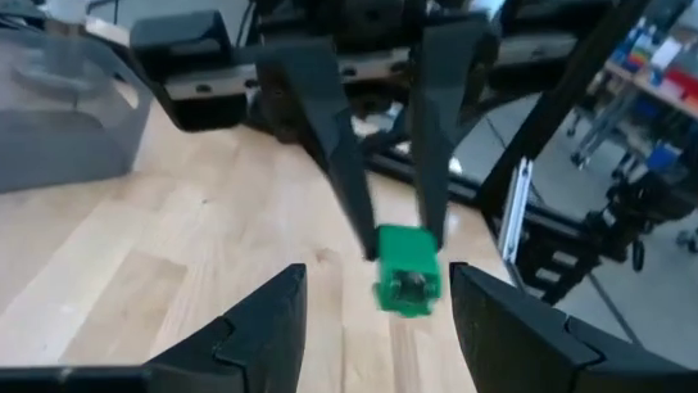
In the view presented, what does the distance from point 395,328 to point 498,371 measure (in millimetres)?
315

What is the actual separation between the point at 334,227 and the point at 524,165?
315mm

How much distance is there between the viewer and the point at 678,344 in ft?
7.55

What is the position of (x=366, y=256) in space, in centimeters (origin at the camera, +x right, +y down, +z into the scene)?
(0.6, 2.0, 14.2)

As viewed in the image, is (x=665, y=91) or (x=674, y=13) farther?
(x=674, y=13)

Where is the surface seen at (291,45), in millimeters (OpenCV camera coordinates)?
(-20, -53, 147)

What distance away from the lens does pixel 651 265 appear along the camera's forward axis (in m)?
3.07

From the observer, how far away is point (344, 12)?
6.38 inches

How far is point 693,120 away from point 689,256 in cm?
115.2

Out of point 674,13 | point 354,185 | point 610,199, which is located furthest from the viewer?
point 674,13

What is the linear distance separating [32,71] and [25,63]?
12 millimetres

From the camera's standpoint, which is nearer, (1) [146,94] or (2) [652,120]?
(1) [146,94]

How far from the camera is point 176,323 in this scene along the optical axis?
29.8 cm

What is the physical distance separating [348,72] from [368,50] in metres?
0.01

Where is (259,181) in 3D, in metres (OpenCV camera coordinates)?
(-0.105, -0.017, 0.486)

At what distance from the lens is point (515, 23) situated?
0.17 m

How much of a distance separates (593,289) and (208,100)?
2779 mm

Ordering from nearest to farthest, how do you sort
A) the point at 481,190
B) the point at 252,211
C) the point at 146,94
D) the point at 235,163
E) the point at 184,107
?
the point at 184,107
the point at 146,94
the point at 252,211
the point at 235,163
the point at 481,190

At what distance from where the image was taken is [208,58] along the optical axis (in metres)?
0.16

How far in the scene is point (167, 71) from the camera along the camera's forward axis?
0.16 m

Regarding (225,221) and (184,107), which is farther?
(225,221)

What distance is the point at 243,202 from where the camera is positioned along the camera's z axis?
1.452ft

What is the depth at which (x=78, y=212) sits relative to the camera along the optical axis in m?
0.34
